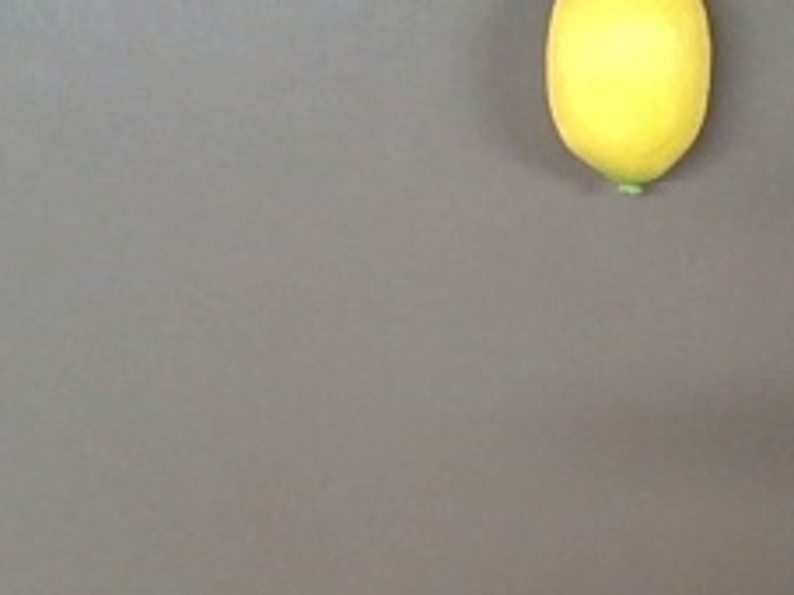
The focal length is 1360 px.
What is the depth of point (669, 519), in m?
0.603
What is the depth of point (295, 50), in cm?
55.1
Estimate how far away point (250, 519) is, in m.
0.607
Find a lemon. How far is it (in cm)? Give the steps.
Position in the image: (631, 40)
Endpoints: (547, 68), (708, 68)
Size in pixels = 708 − 547 = 161 px
Real size ≈ 6.0 cm
Distance from the camera = focal length × real size ÷ size in pixels = 1360 × 6.0 ÷ 161 = 50.7 cm
